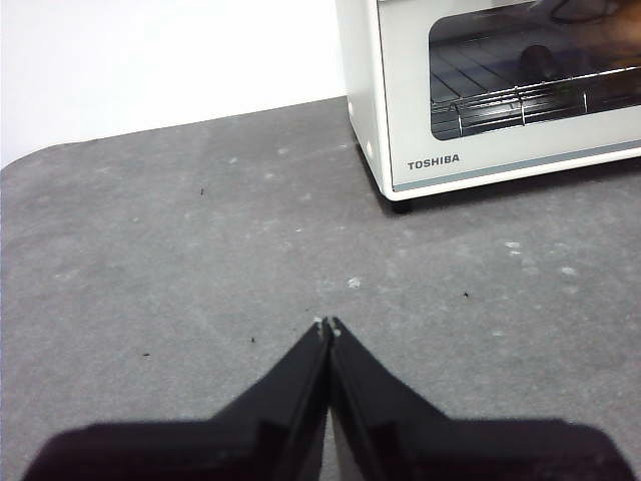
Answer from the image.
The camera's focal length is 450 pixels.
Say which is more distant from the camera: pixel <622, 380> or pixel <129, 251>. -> Pixel <129, 251>, it's more distant.
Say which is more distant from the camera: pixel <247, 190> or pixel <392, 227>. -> Pixel <247, 190>, it's more distant.
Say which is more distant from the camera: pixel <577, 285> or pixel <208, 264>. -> Pixel <208, 264>, it's more distant.
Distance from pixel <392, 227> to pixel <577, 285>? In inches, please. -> roughly 5.8 in
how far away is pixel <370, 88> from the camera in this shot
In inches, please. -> Depth: 13.8 in.
